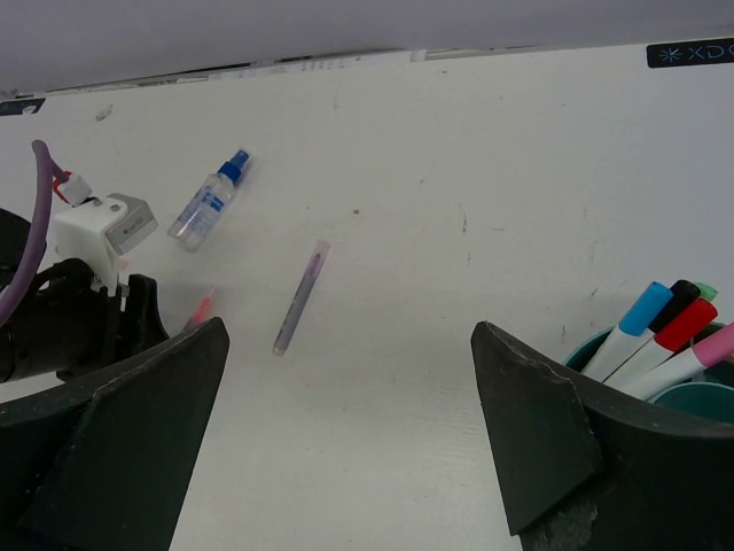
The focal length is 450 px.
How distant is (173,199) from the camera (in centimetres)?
54.5

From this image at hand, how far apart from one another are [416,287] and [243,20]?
1.473 ft

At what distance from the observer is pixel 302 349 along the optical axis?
0.412 m

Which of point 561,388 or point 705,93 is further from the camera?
point 705,93

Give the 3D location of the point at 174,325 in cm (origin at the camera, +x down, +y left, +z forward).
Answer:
(4.4, 19.9, 46.2)

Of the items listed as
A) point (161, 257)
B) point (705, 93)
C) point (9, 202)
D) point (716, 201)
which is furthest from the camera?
point (9, 202)

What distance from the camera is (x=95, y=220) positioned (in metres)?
0.307

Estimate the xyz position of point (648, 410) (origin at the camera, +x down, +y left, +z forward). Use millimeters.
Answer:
(23, -51, 80)

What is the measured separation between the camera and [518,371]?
10.8 centimetres

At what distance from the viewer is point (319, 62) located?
0.600 meters

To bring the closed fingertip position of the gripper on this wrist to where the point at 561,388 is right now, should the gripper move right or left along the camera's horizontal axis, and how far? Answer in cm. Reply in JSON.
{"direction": "right", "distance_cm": 4.6}

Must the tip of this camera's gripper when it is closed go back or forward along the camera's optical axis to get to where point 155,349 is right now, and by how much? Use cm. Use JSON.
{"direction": "back", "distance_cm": 3.3}

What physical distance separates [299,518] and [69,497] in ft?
1.030

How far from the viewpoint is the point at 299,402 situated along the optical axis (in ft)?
1.280

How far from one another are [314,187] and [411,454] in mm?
293

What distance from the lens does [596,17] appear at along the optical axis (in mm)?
493

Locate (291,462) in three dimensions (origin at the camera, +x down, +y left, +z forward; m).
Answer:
(0.148, 0.062, 0.370)

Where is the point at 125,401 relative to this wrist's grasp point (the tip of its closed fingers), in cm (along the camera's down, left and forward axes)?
(0.7, 4.2, -6.0)

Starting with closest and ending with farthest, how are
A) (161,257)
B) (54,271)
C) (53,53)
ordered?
(54,271)
(161,257)
(53,53)

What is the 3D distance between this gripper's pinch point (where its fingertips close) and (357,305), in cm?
26.7

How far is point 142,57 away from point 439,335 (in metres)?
0.636

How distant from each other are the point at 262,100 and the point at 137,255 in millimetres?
252

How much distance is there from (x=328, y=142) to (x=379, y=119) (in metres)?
0.063

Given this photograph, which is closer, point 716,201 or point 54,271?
point 54,271

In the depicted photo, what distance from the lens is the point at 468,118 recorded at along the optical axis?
0.480m

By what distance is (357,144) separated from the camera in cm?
50.6

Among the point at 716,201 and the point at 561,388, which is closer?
the point at 561,388
